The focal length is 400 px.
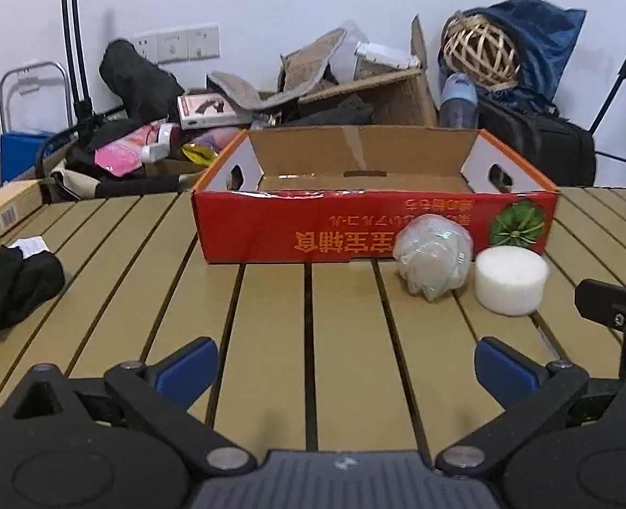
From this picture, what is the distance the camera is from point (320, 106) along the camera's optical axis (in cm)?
62.9

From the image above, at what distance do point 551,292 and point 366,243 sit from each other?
0.567 ft

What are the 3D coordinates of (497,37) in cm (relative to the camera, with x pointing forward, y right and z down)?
(78.4, 42.8, -51.5)

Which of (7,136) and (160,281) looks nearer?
(160,281)

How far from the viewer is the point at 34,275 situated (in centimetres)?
32.0

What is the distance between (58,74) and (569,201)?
1.31 meters

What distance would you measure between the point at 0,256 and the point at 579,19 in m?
1.19

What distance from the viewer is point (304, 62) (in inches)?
27.65

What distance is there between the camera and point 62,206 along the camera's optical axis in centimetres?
53.7

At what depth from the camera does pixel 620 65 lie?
0.94 meters

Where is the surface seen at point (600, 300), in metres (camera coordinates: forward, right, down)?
(0.147, 0.128, 0.022)

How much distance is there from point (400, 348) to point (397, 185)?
29.7cm

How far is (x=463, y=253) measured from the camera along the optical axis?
0.29 metres

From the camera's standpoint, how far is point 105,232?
451mm

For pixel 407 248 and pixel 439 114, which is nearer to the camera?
pixel 407 248

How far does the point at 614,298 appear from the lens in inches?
5.41

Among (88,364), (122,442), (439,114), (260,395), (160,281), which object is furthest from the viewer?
(439,114)

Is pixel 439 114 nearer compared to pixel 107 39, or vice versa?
pixel 439 114

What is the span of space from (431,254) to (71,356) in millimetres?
287

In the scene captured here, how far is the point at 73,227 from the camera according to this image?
1.535 ft

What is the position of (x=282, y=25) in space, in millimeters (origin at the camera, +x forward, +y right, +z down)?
(932, -91, -595)

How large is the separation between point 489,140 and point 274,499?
1.701 feet

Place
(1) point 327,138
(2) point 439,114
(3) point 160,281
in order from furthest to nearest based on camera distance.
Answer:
(2) point 439,114 > (1) point 327,138 > (3) point 160,281
